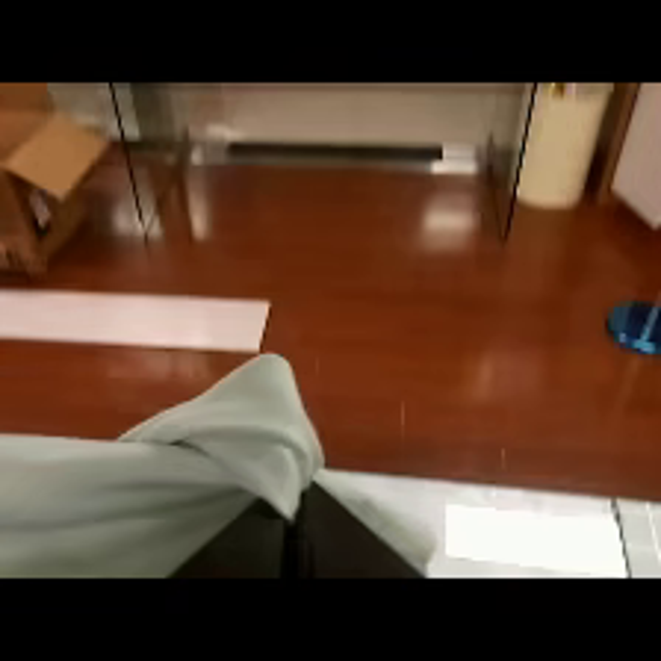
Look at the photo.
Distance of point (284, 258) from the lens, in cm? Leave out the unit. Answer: 116.6
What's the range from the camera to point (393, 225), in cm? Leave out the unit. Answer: 122.9
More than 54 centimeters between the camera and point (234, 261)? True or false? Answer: true
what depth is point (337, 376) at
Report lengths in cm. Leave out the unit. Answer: 95.2
